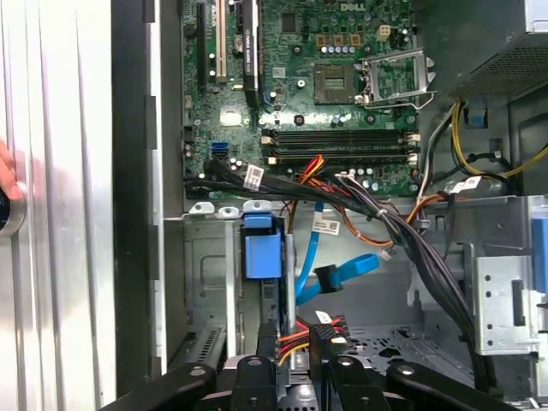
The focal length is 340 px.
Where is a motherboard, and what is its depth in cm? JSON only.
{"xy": [282, 90], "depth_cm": 35.7}
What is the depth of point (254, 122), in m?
0.355
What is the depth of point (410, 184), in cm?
35.7
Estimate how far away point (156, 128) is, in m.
0.200
